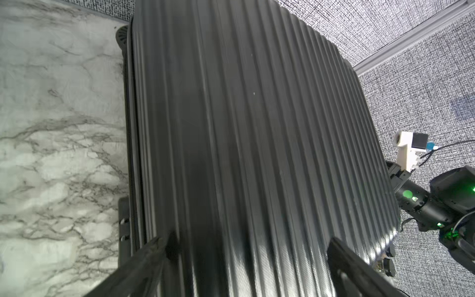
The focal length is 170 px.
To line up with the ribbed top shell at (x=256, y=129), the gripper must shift right.
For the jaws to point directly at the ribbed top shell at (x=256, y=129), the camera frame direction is up.
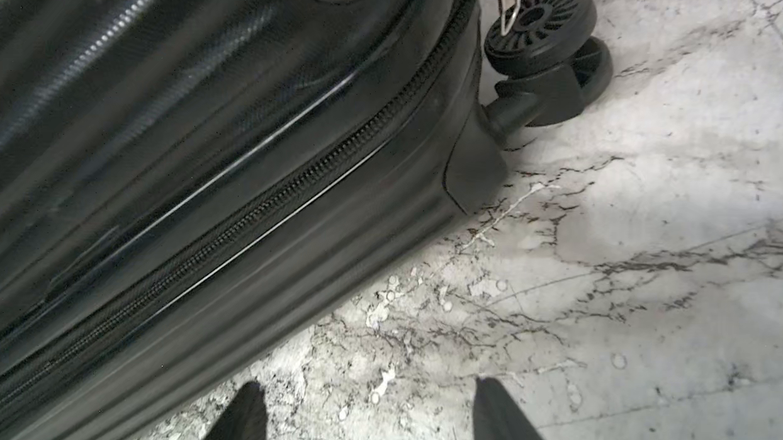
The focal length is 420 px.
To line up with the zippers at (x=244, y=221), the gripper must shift left.
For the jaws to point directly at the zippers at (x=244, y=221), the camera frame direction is up.
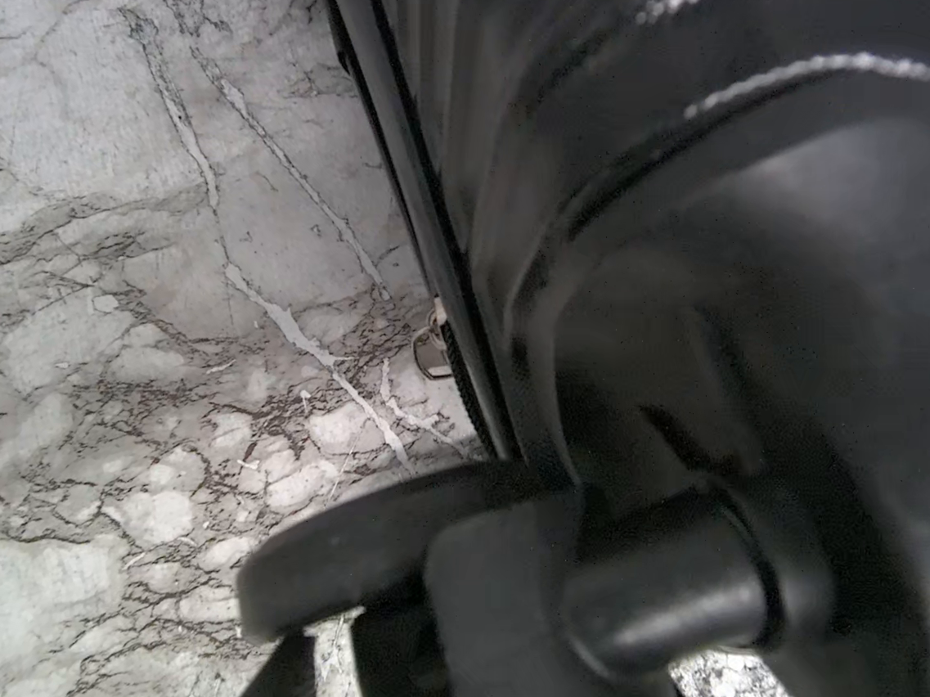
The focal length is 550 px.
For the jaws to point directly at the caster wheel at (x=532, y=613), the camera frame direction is up.
